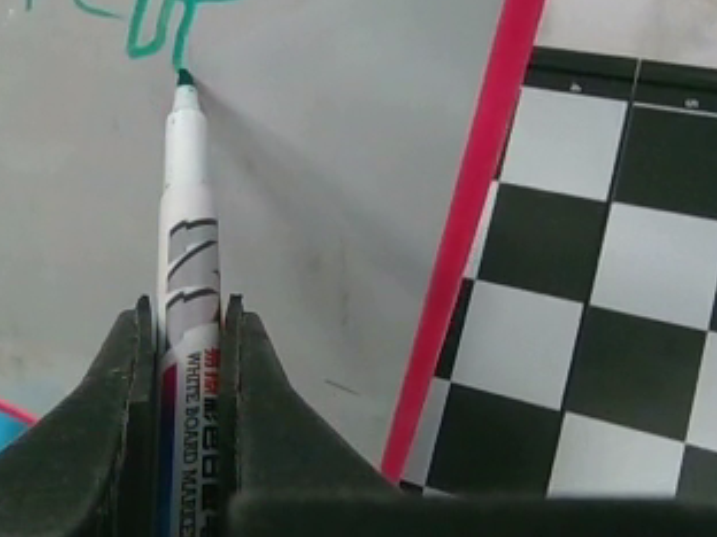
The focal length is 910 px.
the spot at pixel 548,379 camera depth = 31 cm.
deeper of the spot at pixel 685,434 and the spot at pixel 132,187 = The spot at pixel 685,434.
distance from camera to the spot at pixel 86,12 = 17 cm.
